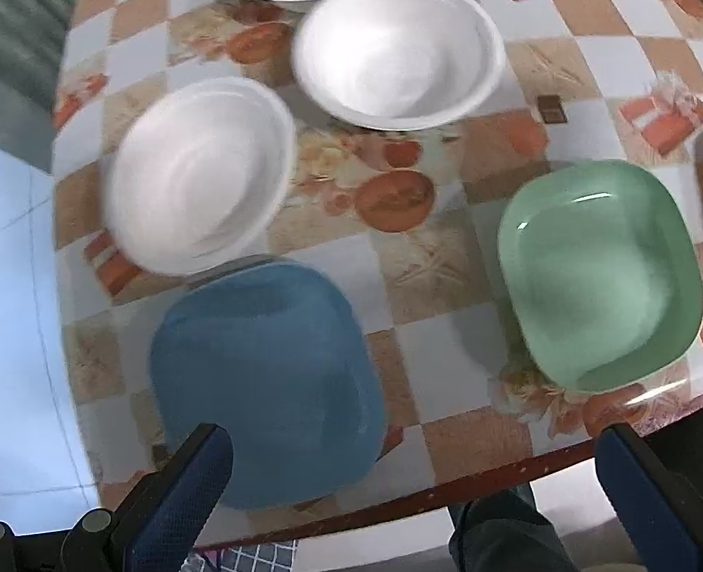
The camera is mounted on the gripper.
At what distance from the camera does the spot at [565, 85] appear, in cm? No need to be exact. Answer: Roughly 25 cm from the viewpoint.
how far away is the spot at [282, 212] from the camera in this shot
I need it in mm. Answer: Its depth is about 270 mm.
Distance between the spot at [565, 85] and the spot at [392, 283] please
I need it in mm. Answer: About 186 mm apart.
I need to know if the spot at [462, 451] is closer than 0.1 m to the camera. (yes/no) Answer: no
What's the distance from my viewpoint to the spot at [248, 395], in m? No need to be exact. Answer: The spot at [248, 395] sits about 0.25 m away.
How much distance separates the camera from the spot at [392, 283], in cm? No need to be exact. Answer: Depth: 26 cm.
